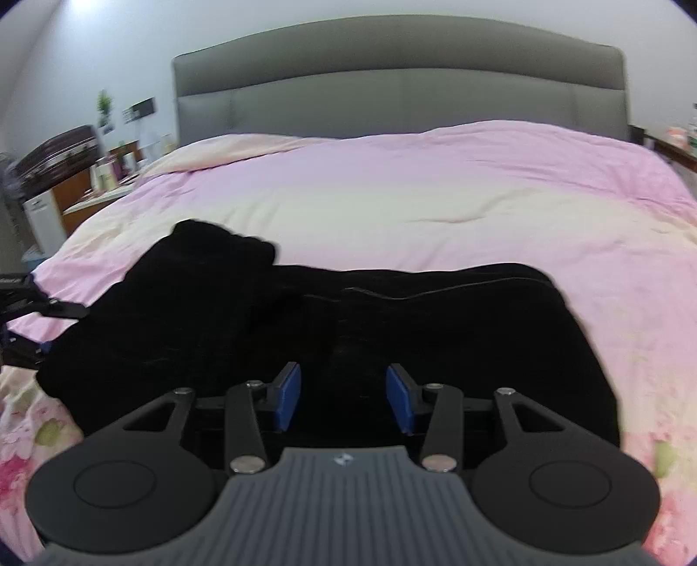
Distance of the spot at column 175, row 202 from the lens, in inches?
29.0 in.
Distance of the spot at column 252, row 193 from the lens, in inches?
27.6 in.
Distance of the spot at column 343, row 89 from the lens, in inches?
41.0 in.
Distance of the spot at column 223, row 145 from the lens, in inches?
36.7 in.
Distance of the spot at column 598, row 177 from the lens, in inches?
23.8 in.
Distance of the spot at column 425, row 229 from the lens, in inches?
19.0 in.
